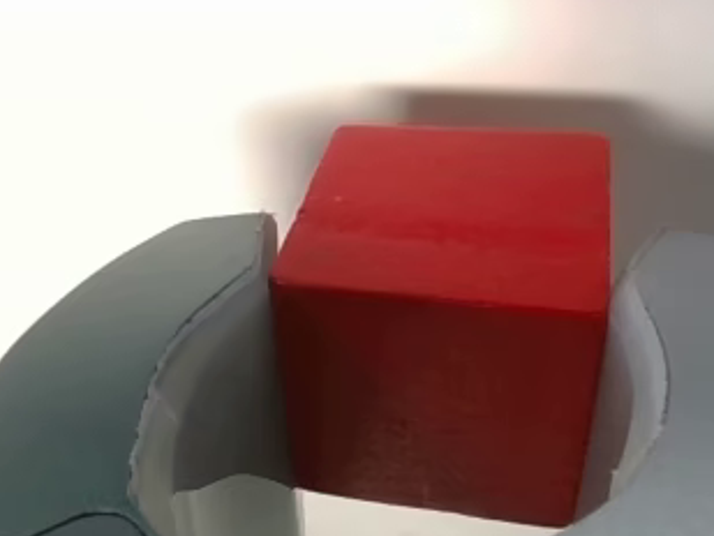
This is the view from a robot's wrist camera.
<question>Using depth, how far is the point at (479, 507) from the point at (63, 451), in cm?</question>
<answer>6.2 centimetres</answer>
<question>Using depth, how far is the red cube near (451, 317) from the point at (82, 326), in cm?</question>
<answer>4.2 centimetres</answer>
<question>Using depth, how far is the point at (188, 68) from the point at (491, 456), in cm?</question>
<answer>9.1 centimetres</answer>
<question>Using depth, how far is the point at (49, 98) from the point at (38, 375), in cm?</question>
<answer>10.1 centimetres</answer>
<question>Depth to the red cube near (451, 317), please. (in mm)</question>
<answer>106 millimetres</answer>
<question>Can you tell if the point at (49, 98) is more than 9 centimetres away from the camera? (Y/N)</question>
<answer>Y</answer>
